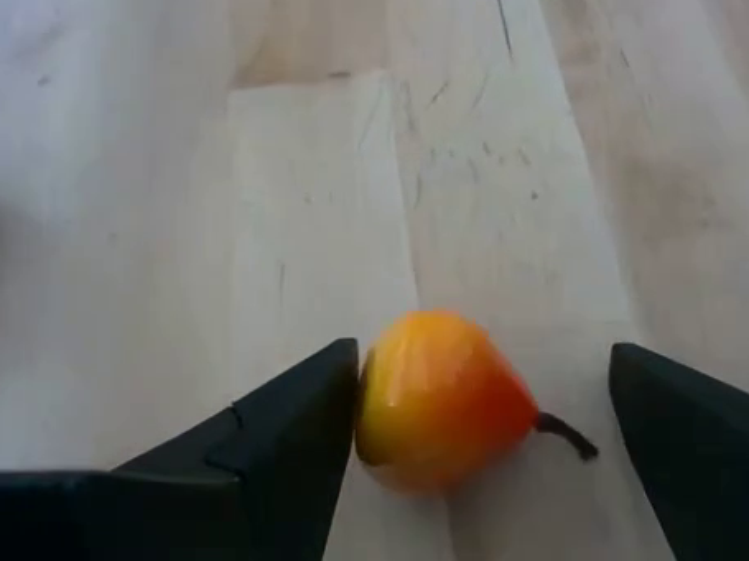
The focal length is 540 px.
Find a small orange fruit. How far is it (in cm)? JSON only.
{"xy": [450, 412], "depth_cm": 8.8}
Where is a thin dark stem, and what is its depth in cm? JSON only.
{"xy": [548, 421], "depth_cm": 10.7}
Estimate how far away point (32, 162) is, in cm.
13.6
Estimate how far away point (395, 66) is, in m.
0.142
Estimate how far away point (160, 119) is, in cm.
13.9
